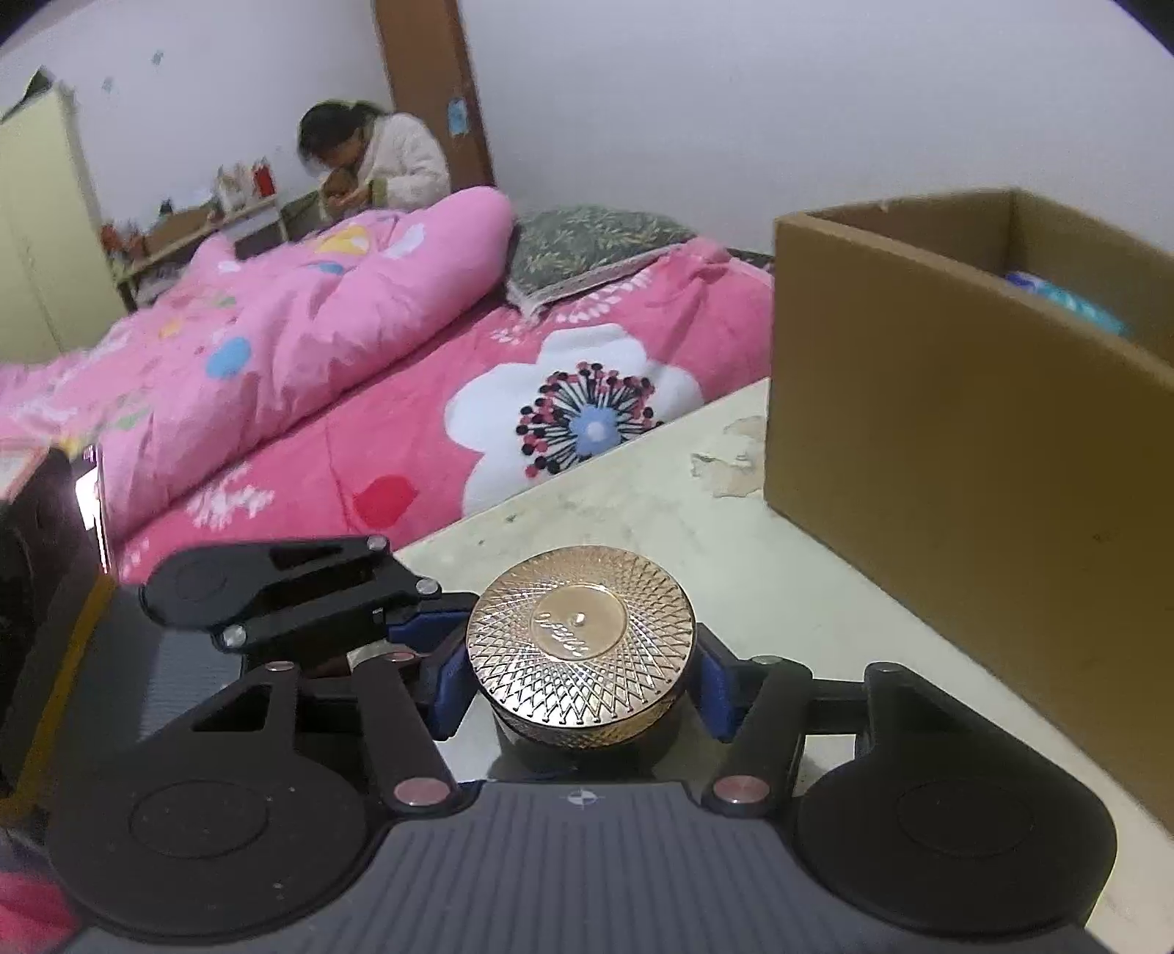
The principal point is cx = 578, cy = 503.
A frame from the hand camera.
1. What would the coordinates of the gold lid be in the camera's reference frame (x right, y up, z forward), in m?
-0.001, -0.029, 0.110
